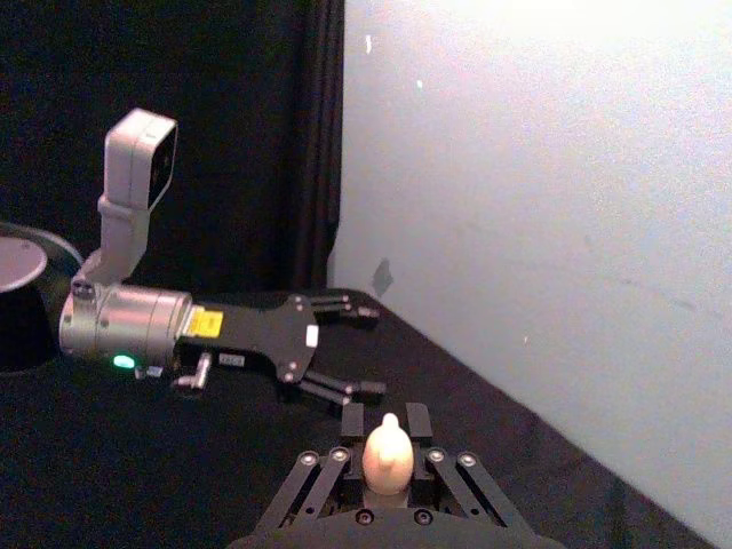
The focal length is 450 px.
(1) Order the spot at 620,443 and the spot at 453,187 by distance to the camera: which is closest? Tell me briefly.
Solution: Should be the spot at 620,443.
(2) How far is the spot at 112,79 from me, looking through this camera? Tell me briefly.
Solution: Estimated at 780 mm.
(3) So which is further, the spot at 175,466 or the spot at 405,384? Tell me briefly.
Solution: The spot at 405,384, by depth.
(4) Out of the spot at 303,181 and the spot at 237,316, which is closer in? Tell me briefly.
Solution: Closer: the spot at 237,316
